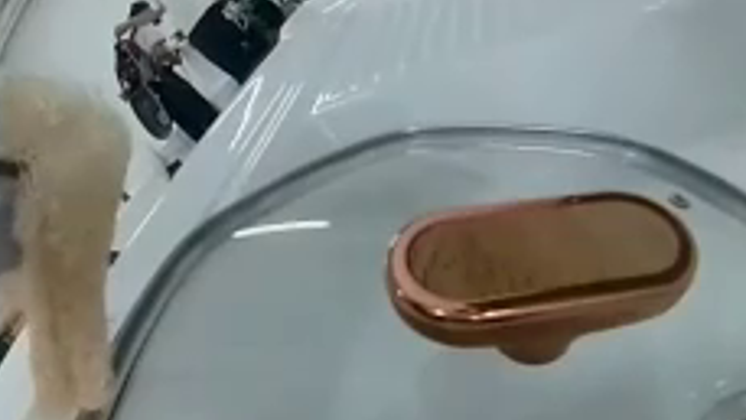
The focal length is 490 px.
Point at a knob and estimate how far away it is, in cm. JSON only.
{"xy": [545, 265], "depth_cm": 11.1}
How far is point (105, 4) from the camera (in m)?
3.747
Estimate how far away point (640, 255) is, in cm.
11.1
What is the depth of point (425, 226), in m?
0.120
